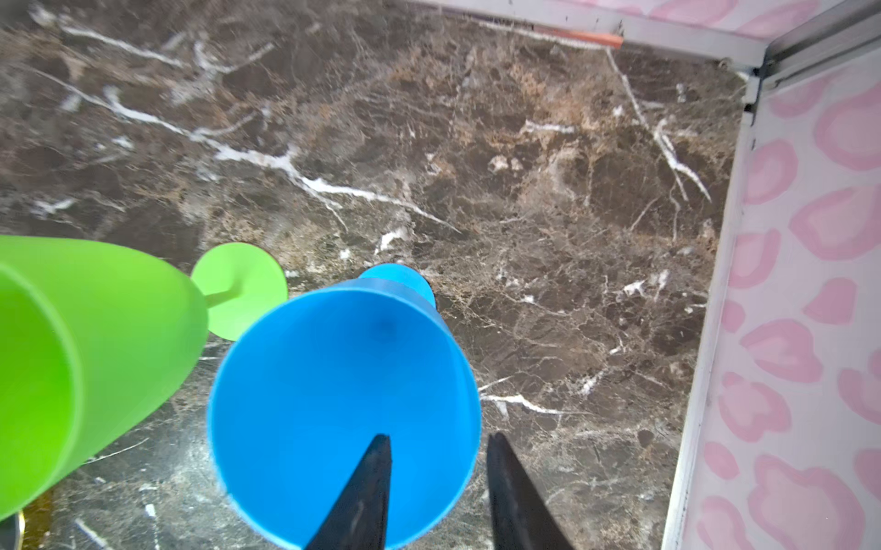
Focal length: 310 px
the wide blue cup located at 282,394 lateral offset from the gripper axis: 6.0 cm left
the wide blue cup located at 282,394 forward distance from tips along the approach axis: 2.8 cm
